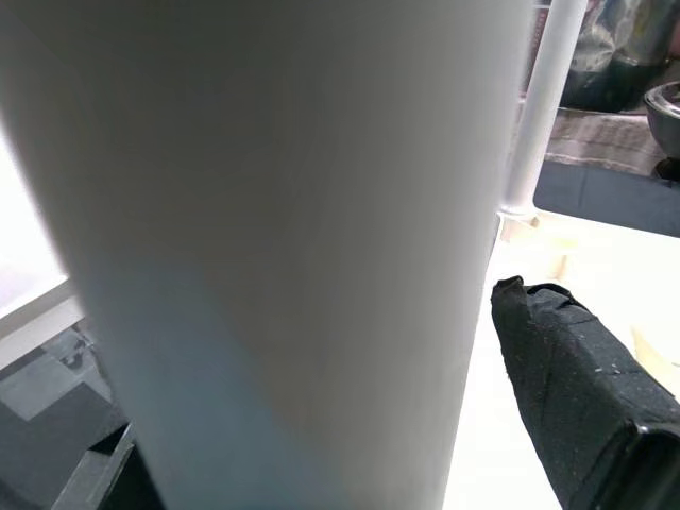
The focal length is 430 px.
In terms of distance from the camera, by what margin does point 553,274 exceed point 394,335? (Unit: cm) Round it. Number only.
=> 39
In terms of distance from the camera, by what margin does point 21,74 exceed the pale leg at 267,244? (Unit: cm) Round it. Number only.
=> 4
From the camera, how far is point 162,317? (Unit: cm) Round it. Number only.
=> 4
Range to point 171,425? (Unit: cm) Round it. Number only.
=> 5
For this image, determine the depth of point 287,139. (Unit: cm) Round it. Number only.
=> 4
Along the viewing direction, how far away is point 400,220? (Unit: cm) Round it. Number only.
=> 4
